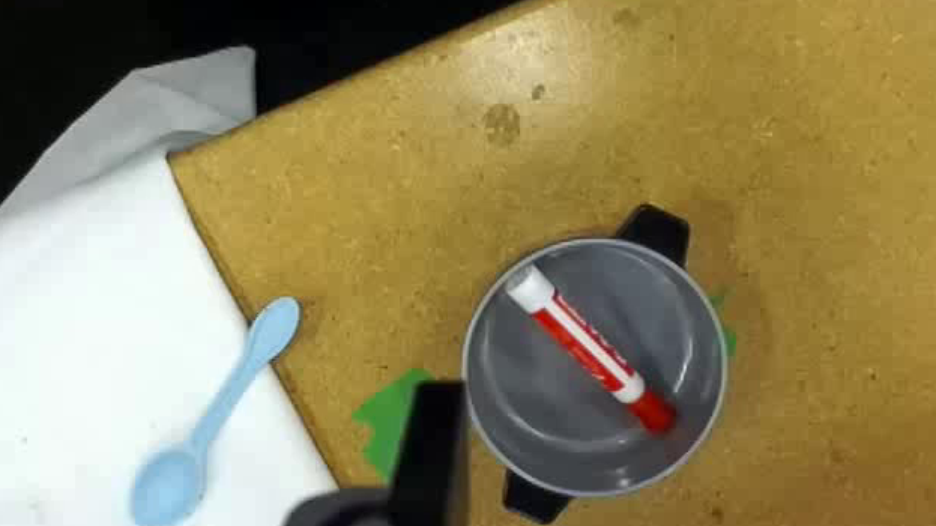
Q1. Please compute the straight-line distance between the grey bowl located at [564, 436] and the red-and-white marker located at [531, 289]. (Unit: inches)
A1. 4.2 inches

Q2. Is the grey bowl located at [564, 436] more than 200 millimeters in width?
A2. nope

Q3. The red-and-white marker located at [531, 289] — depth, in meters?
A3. 0.506 meters

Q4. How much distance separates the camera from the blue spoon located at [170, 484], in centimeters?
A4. 57.1 centimeters

